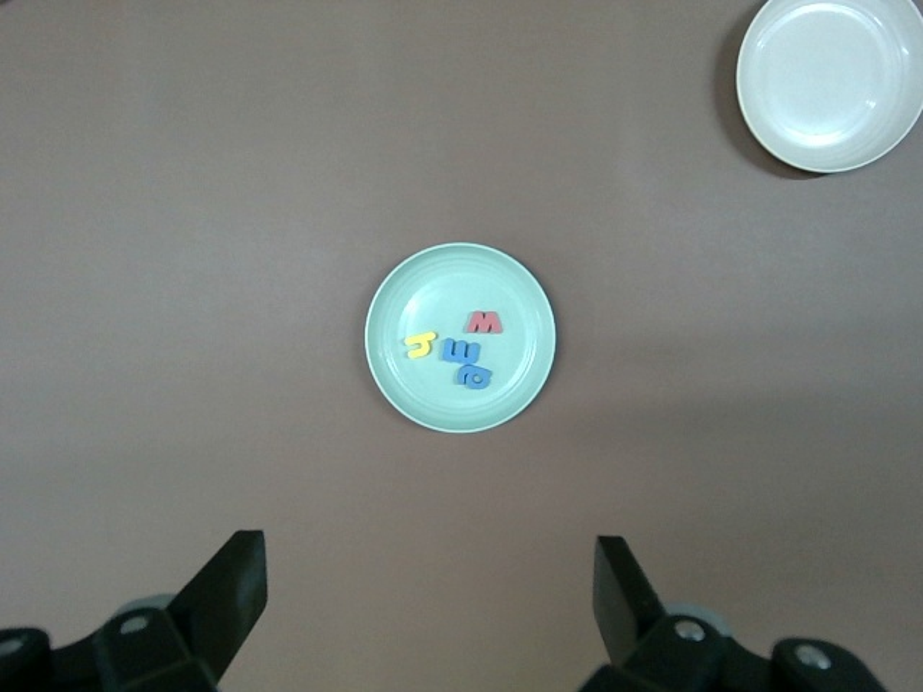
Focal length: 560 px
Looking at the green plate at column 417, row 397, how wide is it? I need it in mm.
201 mm
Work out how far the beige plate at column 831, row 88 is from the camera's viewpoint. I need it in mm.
582 mm
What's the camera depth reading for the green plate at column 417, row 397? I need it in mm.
608 mm
